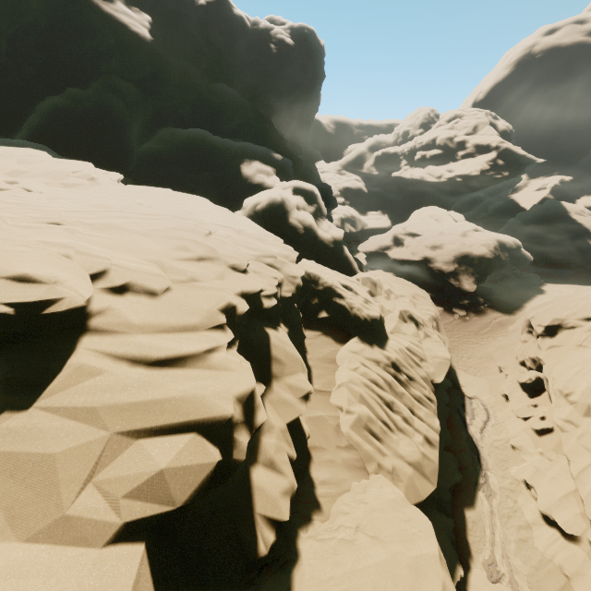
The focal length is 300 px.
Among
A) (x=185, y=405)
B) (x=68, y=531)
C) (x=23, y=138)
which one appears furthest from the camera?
(x=23, y=138)

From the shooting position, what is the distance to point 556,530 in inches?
472

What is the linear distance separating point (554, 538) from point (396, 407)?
7667 mm

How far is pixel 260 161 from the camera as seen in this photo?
3003 centimetres

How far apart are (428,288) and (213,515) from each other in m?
30.5

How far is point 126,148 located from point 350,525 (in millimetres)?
33163

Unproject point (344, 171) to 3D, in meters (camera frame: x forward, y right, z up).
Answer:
(66.62, 11.14, 28.00)

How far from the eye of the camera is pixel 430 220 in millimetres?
38875

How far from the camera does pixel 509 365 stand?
67.8ft

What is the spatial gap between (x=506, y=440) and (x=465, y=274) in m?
18.7

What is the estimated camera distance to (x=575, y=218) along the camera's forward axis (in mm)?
42969

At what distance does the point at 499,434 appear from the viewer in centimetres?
1616

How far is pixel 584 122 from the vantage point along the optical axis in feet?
234

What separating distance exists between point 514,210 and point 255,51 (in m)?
61.2

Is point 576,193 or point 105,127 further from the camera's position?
point 576,193

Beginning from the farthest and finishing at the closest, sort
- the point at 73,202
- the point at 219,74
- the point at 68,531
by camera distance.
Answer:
the point at 219,74 → the point at 73,202 → the point at 68,531

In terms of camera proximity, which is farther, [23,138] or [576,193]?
[576,193]

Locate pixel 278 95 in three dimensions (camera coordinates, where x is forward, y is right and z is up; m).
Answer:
(40.97, -2.37, 27.72)

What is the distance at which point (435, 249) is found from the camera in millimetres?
32312

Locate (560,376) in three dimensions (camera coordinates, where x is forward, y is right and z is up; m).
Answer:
(15.34, 13.79, -4.20)

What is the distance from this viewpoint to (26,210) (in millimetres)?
8352

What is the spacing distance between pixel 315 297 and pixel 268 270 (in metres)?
4.56

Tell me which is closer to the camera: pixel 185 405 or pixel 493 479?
pixel 185 405
